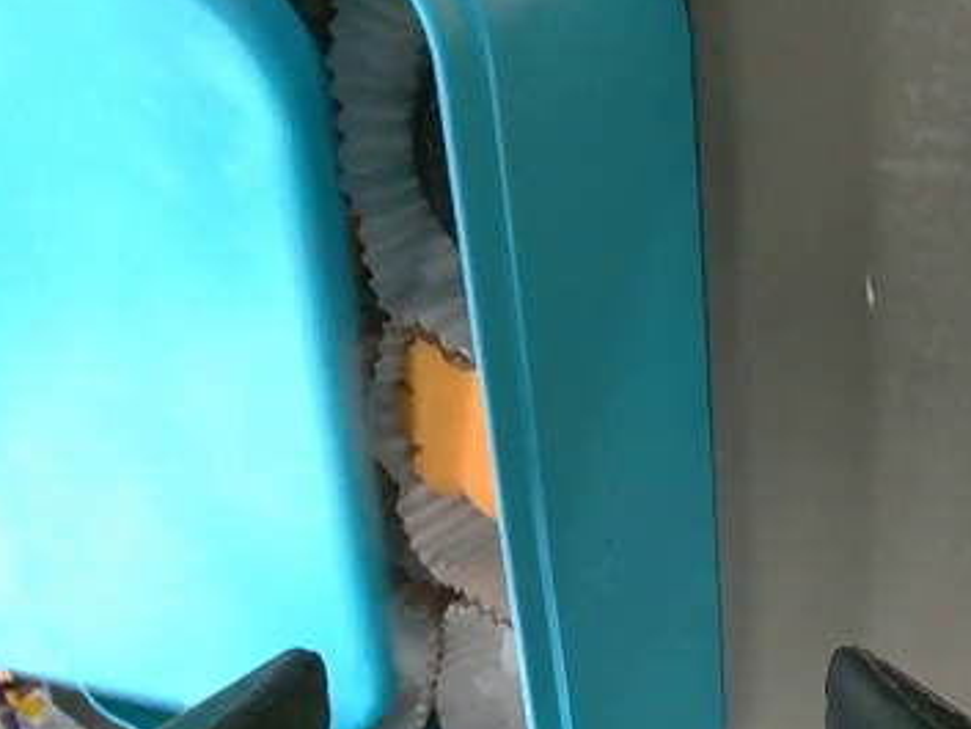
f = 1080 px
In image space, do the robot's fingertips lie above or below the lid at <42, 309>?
below
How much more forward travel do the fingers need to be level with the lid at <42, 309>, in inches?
3.3 inches
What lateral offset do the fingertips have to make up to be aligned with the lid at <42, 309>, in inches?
4.1 inches to the left
